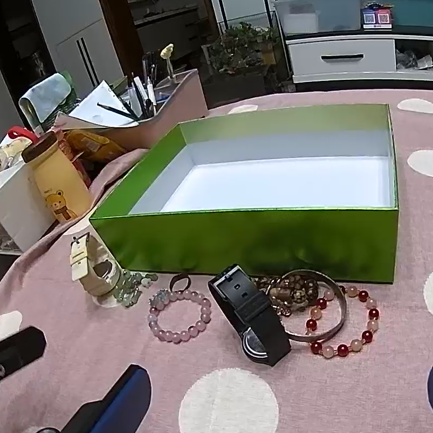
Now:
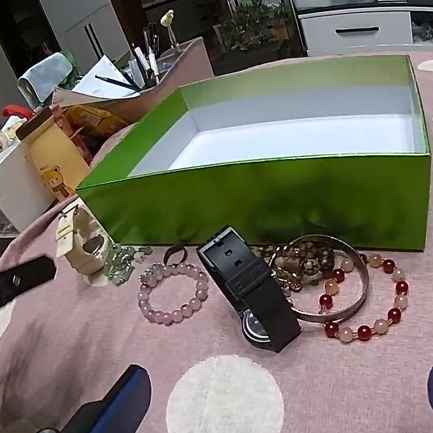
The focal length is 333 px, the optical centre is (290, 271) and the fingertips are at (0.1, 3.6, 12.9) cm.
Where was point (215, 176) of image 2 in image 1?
[217, 218]
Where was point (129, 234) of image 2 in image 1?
[134, 261]
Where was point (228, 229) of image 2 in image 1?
[236, 267]
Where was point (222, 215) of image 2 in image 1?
[222, 249]
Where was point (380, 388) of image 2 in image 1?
[356, 393]
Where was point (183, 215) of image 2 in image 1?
[185, 247]
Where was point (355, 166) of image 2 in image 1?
[336, 217]
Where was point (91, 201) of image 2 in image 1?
[101, 230]
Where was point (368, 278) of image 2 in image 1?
[346, 306]
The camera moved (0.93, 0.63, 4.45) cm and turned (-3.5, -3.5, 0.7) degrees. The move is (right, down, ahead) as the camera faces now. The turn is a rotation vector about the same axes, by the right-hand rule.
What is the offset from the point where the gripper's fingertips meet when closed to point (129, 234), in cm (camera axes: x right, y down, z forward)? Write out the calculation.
Match in image 1: (134, 261)
Lens distortion: too large to triangulate
Depth ≈ 27.3 cm
Right of the camera ≈ -14.6 cm
Down from the camera ≈ -3.3 cm
Offset = (right, down, depth) − fingertips = (-14.6, -3.3, 27.3) − (0.1, 3.6, 12.9) = (-14.7, -6.9, 14.4) cm
Between the fingers? no
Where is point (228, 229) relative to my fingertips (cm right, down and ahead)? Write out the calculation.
Match in image 1: (236, 267)
Lens distortion: small
Without the rotation = (236, 267) rotated by (3.5, 3.5, -0.7) degrees = (256, 247)
Disparity in x = 256 − 228 = 28 px
Pixels from centre = 256 − 290 = -34 px
Depth = (focal length × move right − pixels from centre × move ahead) ÷ disparity = (333 × 0.93 − (-34) × 4.45) ÷ 28 = (309.69 − (-151.3)) ÷ 28 = 460.99 ÷ 28 = 16.5 cm
Right of the camera = (x − centre x) × depth ÷ focal length = (228 − 290) × 16.5 ÷ 333 = -3.1 cm
Down from the camera = (y − centre y) × depth ÷ focal length = (229 − 271) × 16.5 ÷ 333 = -2.1 cm
Offset = (right, down, depth) − fingertips = (-3.1, -2.1, 16.5) − (0.1, 3.6, 12.9) = (-3.2, -5.7, 3.6) cm
Between the fingers? no
